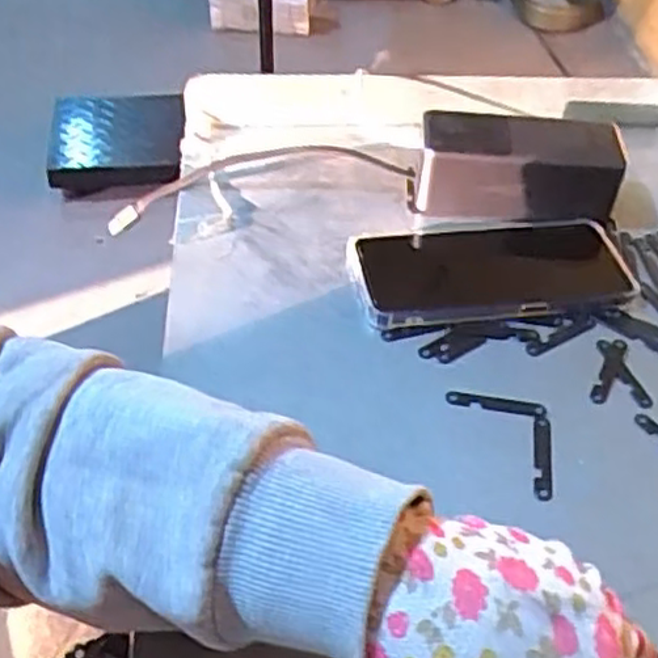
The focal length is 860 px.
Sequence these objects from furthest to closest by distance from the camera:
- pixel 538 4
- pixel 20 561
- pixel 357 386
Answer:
1. pixel 538 4
2. pixel 357 386
3. pixel 20 561

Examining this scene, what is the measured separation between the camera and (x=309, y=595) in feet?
0.904

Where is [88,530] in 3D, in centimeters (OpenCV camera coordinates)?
(-8.3, 7.0, 29.5)

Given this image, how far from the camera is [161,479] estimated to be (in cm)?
29.5

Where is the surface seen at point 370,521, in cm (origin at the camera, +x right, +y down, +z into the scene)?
(1.3, 6.2, 27.6)

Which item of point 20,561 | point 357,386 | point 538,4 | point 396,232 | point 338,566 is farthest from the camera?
point 538,4

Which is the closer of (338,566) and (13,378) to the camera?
(338,566)

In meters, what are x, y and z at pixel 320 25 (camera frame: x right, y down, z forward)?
(-0.024, -0.846, 2.415)

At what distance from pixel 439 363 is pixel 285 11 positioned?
199.8 cm

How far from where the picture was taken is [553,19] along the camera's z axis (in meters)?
2.419

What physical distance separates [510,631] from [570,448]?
180 millimetres

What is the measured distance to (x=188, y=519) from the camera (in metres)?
0.286

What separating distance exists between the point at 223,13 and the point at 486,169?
6.436 feet

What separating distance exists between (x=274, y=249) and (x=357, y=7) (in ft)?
6.850

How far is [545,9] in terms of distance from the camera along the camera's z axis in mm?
2433

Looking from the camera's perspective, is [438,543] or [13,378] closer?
[438,543]

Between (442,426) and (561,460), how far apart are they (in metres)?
0.062

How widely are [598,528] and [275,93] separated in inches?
14.82

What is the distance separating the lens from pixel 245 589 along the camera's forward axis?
285mm

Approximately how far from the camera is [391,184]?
1.905 feet

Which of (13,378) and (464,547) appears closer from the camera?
(464,547)

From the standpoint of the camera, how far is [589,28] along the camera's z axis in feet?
7.989

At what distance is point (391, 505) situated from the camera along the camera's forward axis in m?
0.281
